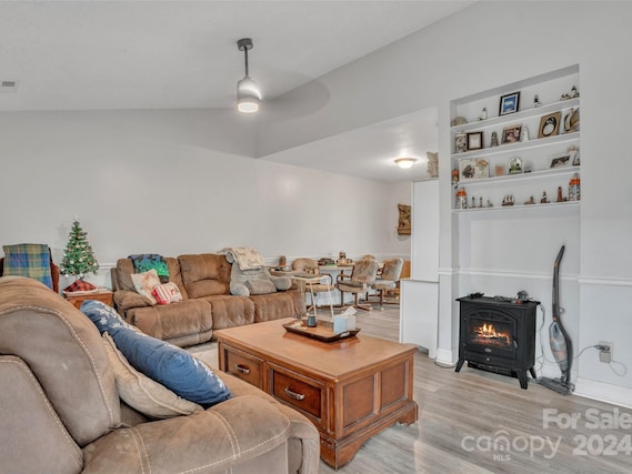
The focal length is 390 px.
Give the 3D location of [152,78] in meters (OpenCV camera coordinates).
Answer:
(-1.69, -1.64, 4.00)

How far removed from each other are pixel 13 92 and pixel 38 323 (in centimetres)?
381

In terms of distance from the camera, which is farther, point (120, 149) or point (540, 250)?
point (120, 149)

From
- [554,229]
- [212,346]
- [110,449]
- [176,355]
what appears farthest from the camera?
[212,346]

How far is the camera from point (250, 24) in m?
3.34

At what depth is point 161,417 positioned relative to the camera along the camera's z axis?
125cm

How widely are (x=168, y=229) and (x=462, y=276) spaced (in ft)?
12.0

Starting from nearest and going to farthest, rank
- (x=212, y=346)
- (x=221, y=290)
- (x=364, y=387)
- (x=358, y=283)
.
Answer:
(x=364, y=387)
(x=212, y=346)
(x=221, y=290)
(x=358, y=283)

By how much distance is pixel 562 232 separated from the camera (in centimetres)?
331

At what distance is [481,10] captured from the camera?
3458mm

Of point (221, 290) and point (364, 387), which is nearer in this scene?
point (364, 387)

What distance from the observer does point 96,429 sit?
3.47ft

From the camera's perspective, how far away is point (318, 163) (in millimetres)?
6416

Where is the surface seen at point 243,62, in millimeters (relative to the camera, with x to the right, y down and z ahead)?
(-752, -1808, 4058)

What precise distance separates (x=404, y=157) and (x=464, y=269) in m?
2.72

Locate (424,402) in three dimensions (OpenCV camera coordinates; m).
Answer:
(0.76, 1.17, 2.80)

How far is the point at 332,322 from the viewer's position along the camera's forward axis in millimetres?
2797

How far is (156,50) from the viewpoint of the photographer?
3405mm

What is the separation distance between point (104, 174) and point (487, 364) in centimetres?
456

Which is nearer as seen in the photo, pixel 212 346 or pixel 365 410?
pixel 365 410

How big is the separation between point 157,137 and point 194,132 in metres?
0.55

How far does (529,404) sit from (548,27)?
2824mm

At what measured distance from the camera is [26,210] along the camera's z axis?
4.18 metres
